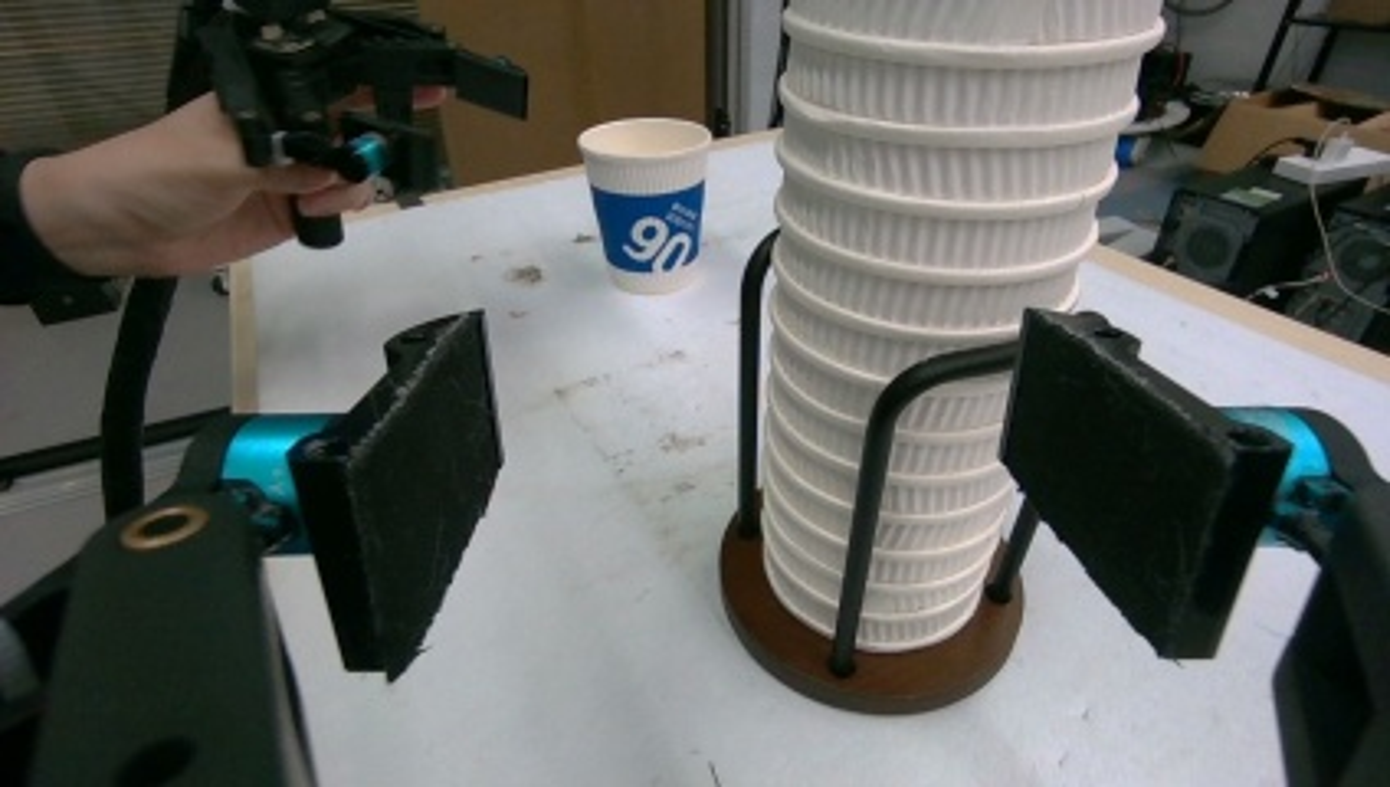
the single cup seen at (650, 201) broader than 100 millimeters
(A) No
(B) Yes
A
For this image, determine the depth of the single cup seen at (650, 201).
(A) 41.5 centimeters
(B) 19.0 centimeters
A
